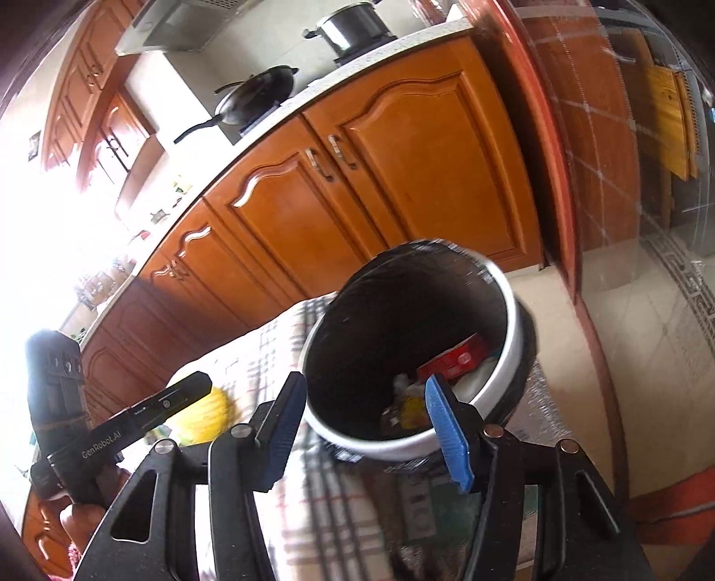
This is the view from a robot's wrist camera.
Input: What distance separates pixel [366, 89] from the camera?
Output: 47.7 cm
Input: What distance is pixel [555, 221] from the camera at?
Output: 60.7 cm
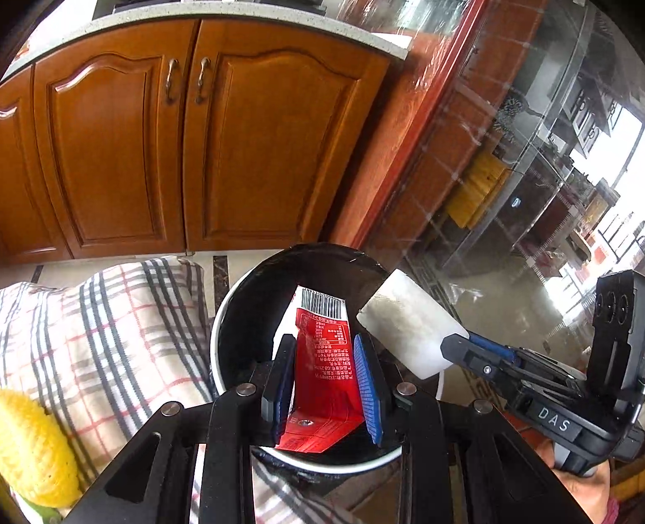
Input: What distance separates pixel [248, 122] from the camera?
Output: 47.8 cm
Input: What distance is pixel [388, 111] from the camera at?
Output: 58.2 cm
